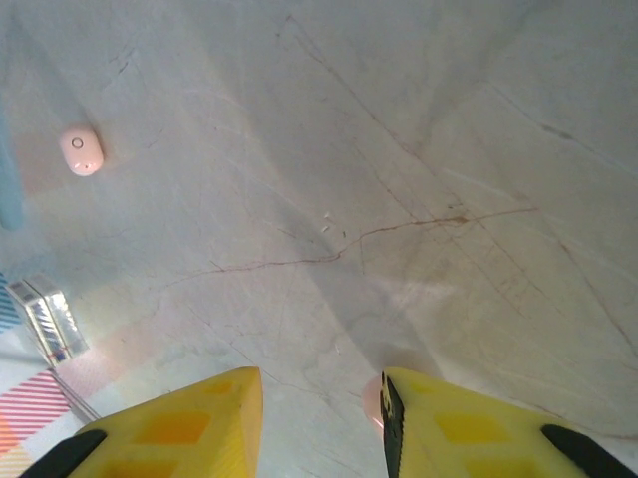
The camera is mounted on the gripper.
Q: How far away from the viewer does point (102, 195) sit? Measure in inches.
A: Approx. 7.7 inches
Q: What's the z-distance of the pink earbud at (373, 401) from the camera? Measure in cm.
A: Approx. 11.8 centimetres
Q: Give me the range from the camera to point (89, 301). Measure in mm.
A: Approx. 294 millimetres
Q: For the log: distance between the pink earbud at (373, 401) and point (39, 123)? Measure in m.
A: Approx. 0.224 metres
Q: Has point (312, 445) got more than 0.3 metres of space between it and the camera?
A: No
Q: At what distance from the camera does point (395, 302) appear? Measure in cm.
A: Approx. 10.1 centimetres
